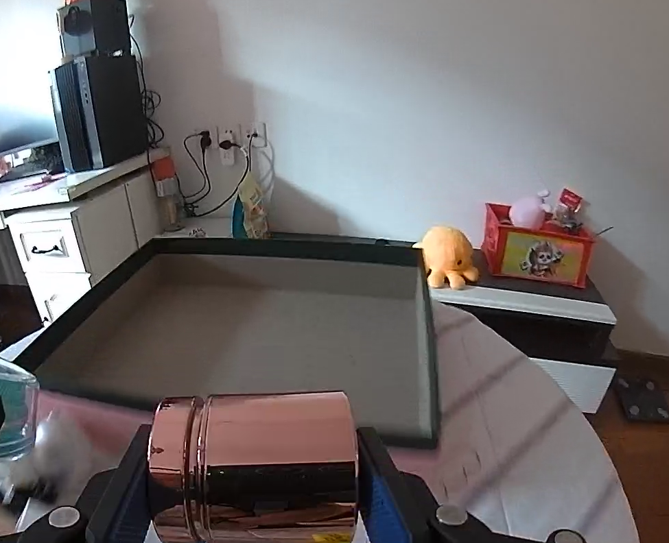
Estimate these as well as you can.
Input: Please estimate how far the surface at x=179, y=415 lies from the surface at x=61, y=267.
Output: 119 centimetres
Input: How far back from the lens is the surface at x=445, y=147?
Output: 127 centimetres
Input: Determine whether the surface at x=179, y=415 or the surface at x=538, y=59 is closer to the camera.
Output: the surface at x=179, y=415
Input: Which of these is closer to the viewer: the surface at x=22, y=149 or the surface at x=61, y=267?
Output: the surface at x=61, y=267
